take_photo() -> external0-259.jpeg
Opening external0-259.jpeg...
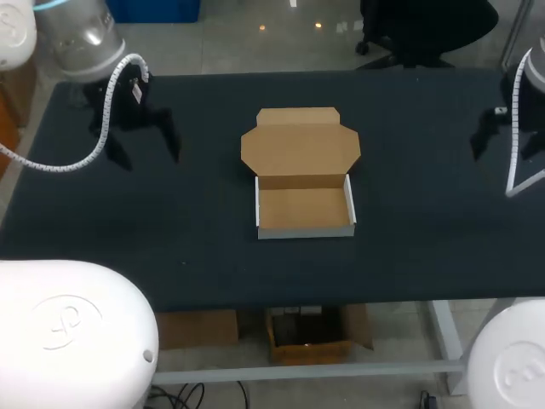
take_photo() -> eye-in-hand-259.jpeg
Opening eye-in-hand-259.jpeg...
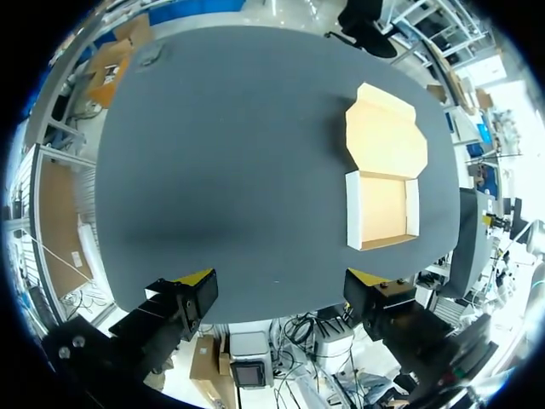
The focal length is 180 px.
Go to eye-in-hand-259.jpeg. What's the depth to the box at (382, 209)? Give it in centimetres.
35

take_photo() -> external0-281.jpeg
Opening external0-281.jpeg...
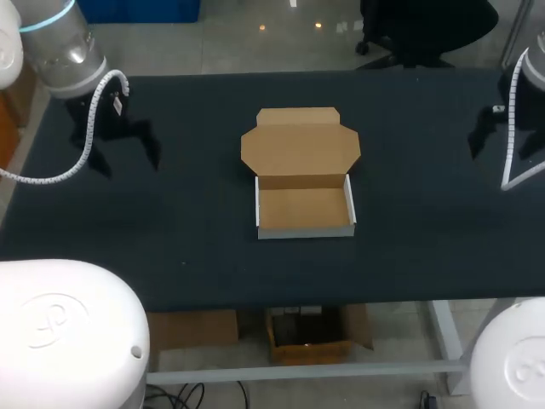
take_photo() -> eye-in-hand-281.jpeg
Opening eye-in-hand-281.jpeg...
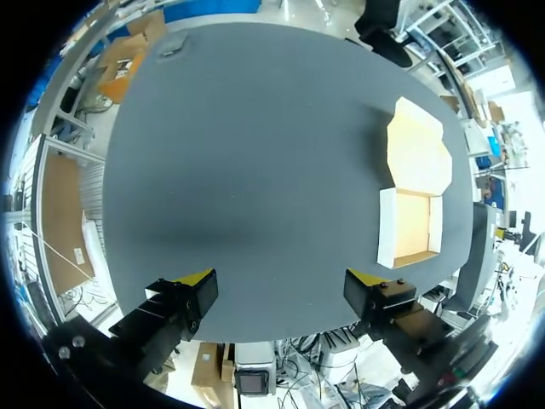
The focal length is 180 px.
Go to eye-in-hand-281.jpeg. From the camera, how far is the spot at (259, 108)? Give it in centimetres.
26

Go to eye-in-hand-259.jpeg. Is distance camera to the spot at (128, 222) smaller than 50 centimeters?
Yes.

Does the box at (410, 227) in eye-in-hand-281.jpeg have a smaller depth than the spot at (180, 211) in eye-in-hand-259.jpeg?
No.

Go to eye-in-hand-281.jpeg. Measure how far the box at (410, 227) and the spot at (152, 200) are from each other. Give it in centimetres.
50

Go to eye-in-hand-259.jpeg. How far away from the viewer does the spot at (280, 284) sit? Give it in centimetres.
31

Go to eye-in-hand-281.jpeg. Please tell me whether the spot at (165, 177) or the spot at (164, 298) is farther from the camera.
spot at (165, 177)

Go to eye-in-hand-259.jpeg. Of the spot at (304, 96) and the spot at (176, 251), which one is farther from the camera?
spot at (304, 96)

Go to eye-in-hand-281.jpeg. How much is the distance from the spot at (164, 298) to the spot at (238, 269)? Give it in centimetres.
20

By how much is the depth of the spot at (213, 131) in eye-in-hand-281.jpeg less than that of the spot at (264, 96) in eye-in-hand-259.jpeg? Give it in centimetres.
5

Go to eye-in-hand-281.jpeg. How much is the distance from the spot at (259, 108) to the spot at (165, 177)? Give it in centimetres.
19

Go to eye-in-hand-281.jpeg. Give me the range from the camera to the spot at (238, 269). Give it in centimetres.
26

